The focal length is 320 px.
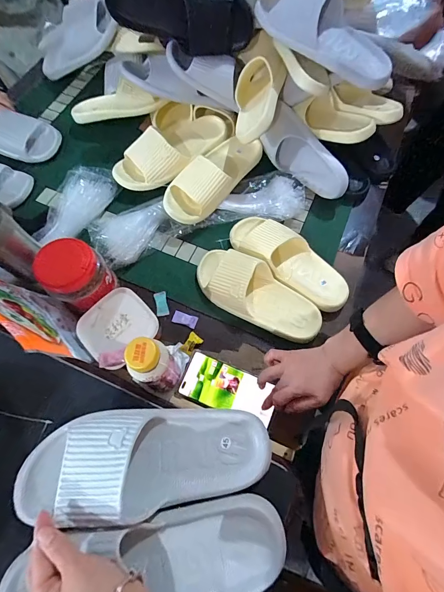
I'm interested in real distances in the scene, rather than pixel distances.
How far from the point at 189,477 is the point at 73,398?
0.185 m

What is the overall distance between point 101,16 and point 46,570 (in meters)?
0.946

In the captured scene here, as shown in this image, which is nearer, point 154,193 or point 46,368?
point 46,368

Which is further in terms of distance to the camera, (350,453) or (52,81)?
(52,81)

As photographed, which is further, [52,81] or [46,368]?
[52,81]

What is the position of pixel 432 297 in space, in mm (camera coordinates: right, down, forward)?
(228, 0, 334)

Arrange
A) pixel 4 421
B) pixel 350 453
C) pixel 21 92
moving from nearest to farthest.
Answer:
pixel 350 453, pixel 4 421, pixel 21 92

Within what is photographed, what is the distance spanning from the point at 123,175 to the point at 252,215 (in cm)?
28.7

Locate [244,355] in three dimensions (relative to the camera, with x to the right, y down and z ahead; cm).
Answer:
(4.2, 10.2, 57.4)

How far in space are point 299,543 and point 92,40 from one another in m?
1.053

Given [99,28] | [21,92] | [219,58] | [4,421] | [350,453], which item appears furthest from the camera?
[21,92]

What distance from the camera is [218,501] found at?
395 millimetres

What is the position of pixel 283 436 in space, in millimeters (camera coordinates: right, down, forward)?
(99, 220, 526)

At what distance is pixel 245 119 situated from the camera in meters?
0.599

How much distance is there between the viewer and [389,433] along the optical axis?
282 mm

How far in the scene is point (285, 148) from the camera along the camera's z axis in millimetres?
637

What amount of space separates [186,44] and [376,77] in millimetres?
372

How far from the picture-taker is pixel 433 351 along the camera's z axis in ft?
0.827

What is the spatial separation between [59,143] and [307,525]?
87.3 cm

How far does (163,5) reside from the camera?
52.7cm

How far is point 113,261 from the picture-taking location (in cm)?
61.5

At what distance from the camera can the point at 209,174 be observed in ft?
1.959

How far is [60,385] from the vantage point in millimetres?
459
